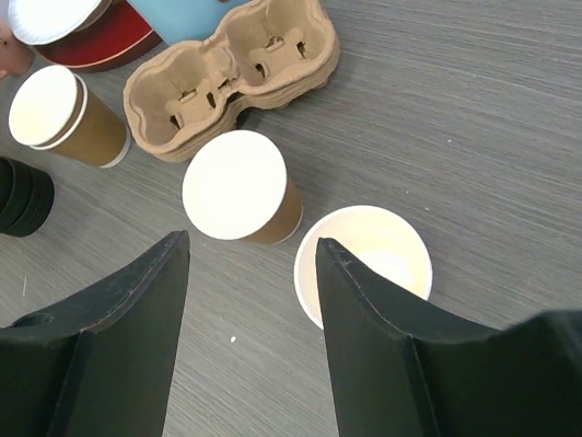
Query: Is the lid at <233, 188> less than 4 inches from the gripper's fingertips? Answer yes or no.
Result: No.
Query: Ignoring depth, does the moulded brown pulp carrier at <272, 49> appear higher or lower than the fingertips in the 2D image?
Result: Higher.
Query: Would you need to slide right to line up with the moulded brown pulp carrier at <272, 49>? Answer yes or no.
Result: Yes.
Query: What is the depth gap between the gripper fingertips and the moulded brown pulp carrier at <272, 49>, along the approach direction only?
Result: 306 millimeters forward.
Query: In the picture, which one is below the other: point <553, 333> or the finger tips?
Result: Point <553, 333>.
